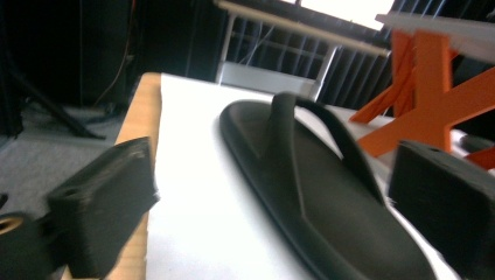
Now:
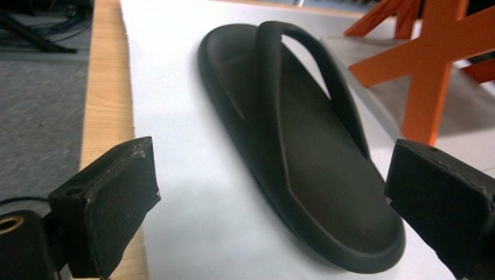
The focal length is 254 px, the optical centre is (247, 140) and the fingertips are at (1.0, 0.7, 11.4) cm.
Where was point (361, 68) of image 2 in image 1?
[368, 139]
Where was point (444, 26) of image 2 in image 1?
[434, 97]
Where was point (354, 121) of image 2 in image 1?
[365, 171]
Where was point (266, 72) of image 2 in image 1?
[281, 122]
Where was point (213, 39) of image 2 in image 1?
[234, 106]
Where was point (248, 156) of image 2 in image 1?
[261, 191]
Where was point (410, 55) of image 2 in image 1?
[410, 123]
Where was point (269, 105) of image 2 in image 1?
[285, 145]
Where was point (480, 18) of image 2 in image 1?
[466, 86]
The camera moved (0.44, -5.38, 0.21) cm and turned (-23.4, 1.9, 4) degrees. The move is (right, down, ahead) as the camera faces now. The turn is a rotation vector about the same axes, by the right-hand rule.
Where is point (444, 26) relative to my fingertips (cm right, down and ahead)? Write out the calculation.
Same point in image 1: (434, 97)
Lens distortion: small
Without the rotation = (434, 97) rotated by (23.4, -1.9, -4) degrees = (446, -38)
Shift in y = -38 - 26 = -64 px
Pixels from centre = -38 - 140 = -178 px
Depth = (focal length * move down - pixels from centre * move ahead) / shift = (254 * (-5.38) - (-178) * 0.21) / (-64) = (-1366.52 - (-37.38)) / (-64) = -1329.14 / (-64) = 20.8 cm
Right of the camera ≈ 16.3 cm
Down from the camera ≈ -9.4 cm
From the fingertips = (right, down, depth) - fingertips = (16.3, -9.4, 20.8) - (1.0, 0.7, 11.4) = (15.3, -10.1, 9.4) cm
Between the fingers? no
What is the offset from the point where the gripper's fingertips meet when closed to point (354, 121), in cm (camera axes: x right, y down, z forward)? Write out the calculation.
Same point in image 1: (365, 171)
Lens distortion: small
Without the rotation = (365, 171) rotated by (23.4, -1.9, -4) degrees = (358, 57)
Shift in y = 57 - 121 = -64 px
Pixels from centre = 57 - 140 = -83 px
Depth = (focal length * move down - pixels from centre * move ahead) / shift = (254 * (-5.38) - (-83) * 0.21) / (-64) = (-1366.52 - (-17.43)) / (-64) = -1349.09 / (-64) = 21.1 cm
Right of the camera = (x - centre x) * depth / focal length = (354 - 247) * 21.1 / 254 = 8.9 cm
Down from the camera = (y - centre y) * depth / focal length = (121 - 140) * 21.1 / 254 = -1.6 cm
From the fingertips = (right, down, depth) - fingertips = (8.9, -1.6, 21.1) - (1.0, 0.7, 11.4) = (7.9, -2.3, 9.7) cm
Between the fingers? no
